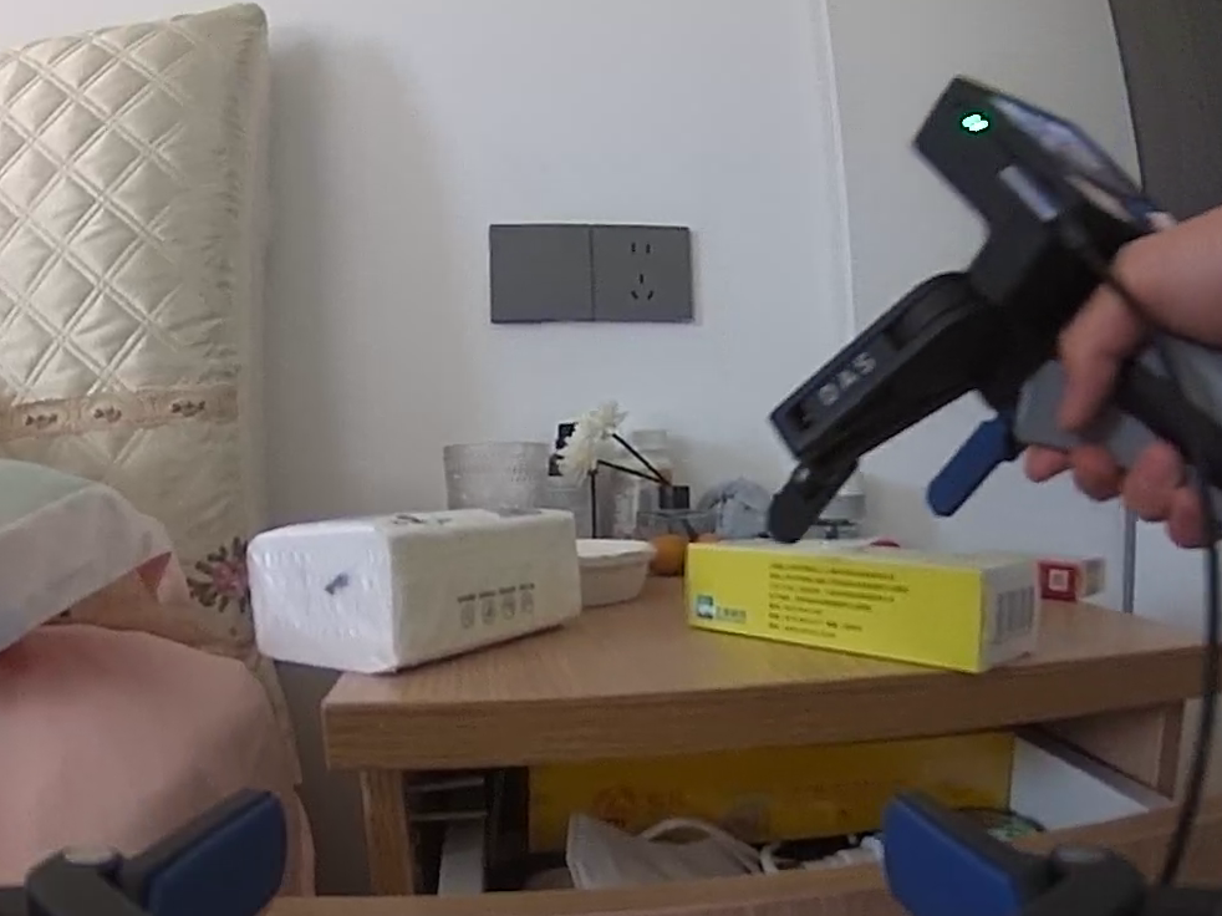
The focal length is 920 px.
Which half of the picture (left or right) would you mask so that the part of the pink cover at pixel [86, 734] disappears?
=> Left.
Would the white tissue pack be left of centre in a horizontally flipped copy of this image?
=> No.
